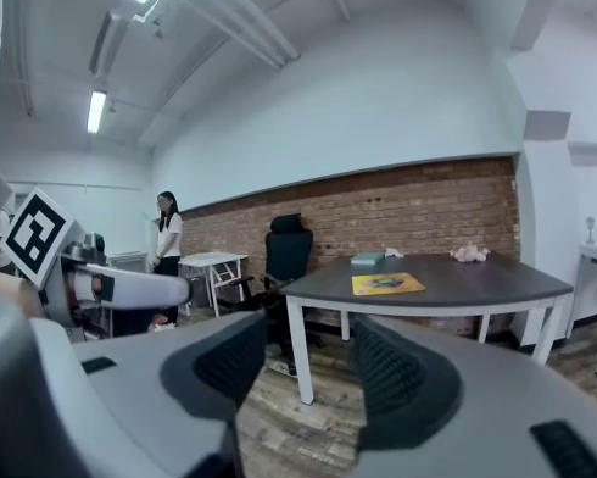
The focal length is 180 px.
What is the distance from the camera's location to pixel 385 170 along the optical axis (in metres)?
1.249

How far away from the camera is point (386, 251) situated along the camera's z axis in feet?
4.206

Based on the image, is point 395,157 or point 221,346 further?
point 395,157

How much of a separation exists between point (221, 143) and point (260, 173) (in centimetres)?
83.9

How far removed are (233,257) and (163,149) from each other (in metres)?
2.992

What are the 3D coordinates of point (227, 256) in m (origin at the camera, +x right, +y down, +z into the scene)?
(-0.784, 0.201, 1.969)

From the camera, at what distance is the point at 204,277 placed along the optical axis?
235.5 centimetres

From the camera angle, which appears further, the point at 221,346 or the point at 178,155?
the point at 178,155

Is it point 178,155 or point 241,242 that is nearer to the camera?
point 241,242

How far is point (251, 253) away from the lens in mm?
2024

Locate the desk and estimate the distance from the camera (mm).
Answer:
(469, 277), 614 mm

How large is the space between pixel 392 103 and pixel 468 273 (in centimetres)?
123.4

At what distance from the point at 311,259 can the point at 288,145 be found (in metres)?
1.045

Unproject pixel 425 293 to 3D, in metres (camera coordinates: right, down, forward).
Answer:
(0.466, 0.210, 0.583)

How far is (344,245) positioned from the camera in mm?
1480

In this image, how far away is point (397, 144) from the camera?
106.5cm

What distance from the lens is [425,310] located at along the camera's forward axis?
52.9 centimetres

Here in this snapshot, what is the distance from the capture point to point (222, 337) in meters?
0.075
